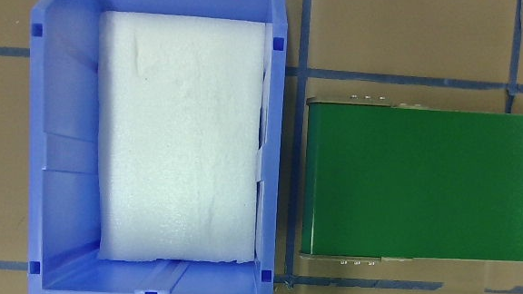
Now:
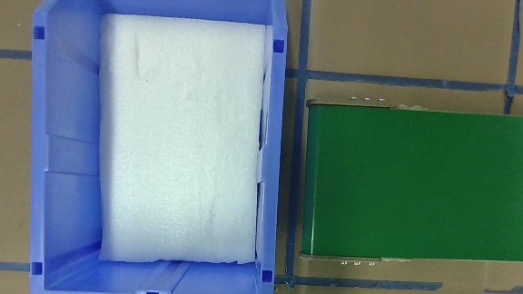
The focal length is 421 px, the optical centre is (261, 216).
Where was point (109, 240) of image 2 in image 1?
[108, 239]
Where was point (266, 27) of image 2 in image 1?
[266, 25]
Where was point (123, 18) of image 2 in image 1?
[121, 15]
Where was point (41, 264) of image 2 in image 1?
[39, 263]
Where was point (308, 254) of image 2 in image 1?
[307, 253]
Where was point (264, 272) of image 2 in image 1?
[264, 272]
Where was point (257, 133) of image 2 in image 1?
[257, 132]
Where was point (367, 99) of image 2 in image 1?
[367, 97]
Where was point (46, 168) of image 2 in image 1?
[44, 166]
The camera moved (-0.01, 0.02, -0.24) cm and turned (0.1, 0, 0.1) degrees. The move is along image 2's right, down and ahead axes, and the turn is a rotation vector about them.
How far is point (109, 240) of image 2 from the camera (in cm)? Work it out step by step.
Match in image 1: (108, 239)
Lens distortion: small
Corrected for the turn = (108, 239) rotated by (-0.1, 0, -0.1) degrees = (108, 240)
Shift in x = 108 − 109 = -1 px, too small to triangulate
Depth ≈ 44.9 cm
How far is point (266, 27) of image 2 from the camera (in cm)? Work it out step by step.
Match in image 1: (266, 25)
Lens distortion: small
Corrected for the turn = (266, 25) rotated by (-0.1, 0, -0.1) degrees = (266, 26)
Shift in y = 26 − 27 = -1 px, too small to triangulate
Depth ≈ 42.8 cm
